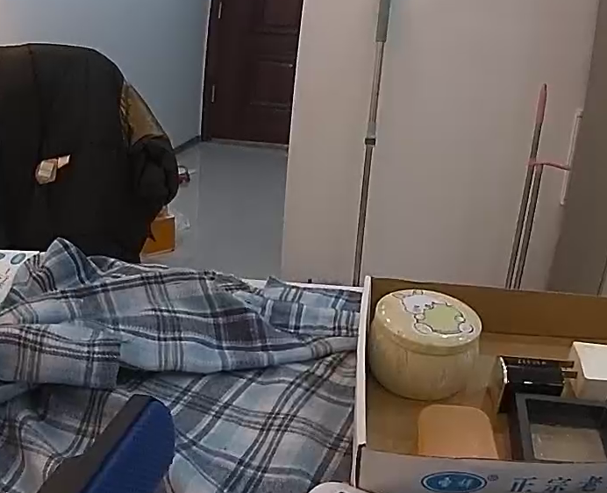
Operator: Do you think the point at (158, 130) or the point at (332, 149) is closer to the camera?
Robot: I'd say the point at (158, 130).
Operator: The point at (341, 82) closer than the point at (91, 236)? Reply YES or NO.
Robot: NO
Operator: The point at (335, 80) or the point at (145, 110): which one is nearer the camera?
Robot: The point at (145, 110) sits closer.
Operator: depth of the point at (408, 367)
Measure in m.
Robot: About 0.32 m.
Operator: In the actual world, the point at (335, 80) is how far from the point at (91, 236) in m?
Robot: Looks like 0.88 m.
